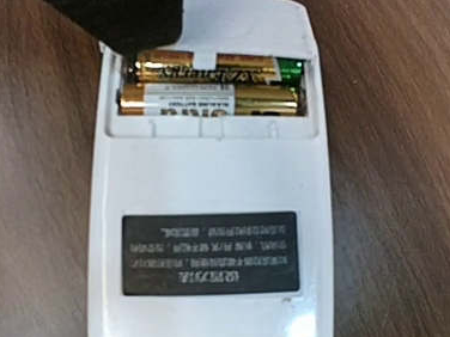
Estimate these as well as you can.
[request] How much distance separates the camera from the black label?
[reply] Roughly 3.2 inches.
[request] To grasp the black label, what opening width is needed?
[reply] Roughly 0.6 inches.
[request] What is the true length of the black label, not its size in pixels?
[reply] Roughly 1.4 inches.
